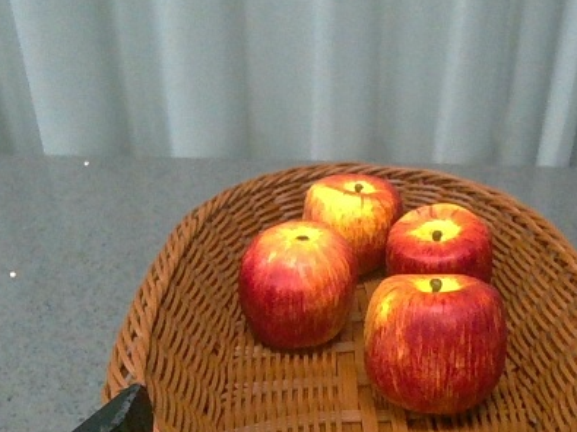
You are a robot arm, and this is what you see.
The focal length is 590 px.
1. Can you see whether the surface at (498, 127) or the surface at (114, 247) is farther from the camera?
surface at (498, 127)
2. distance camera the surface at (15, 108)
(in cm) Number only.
72.5
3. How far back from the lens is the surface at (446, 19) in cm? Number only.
61.7
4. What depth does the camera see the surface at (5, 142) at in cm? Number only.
74.8
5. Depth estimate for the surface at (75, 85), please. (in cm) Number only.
68.0
